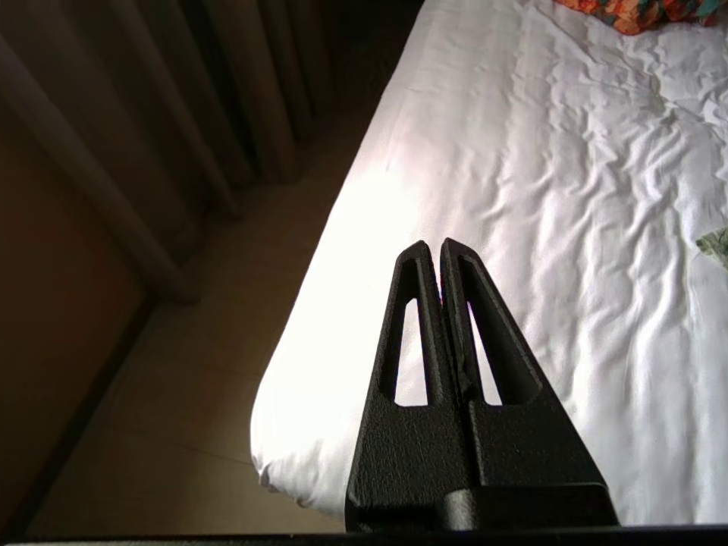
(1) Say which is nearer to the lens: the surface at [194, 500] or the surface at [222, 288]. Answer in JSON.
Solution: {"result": "surface at [194, 500]"}
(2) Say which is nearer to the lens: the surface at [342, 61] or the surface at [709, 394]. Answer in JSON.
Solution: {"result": "surface at [709, 394]"}
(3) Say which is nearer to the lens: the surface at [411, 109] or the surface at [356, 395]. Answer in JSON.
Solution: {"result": "surface at [356, 395]"}
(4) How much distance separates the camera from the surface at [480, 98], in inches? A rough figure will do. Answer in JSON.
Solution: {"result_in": 33}
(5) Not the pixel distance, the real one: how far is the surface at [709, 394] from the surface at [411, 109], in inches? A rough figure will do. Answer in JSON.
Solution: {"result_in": 24}
